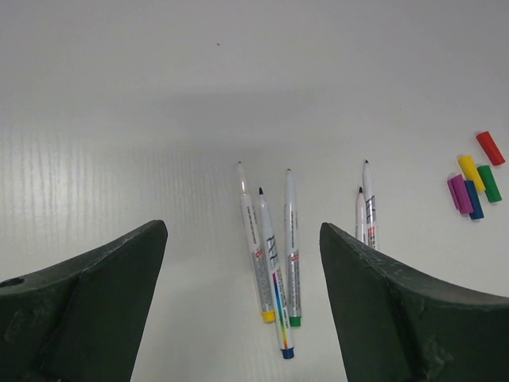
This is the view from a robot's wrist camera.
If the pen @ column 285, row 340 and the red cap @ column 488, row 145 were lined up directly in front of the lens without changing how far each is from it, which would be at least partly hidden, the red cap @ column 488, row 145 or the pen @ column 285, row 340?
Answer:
The red cap
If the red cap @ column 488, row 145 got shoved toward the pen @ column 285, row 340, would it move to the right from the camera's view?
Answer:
No
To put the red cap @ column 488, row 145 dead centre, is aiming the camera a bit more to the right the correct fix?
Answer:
Yes
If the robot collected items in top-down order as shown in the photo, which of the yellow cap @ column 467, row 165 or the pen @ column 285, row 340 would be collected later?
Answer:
The pen
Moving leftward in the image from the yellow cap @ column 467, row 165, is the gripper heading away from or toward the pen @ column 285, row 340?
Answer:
Toward
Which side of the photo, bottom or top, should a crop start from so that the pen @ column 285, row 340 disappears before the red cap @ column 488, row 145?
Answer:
Bottom
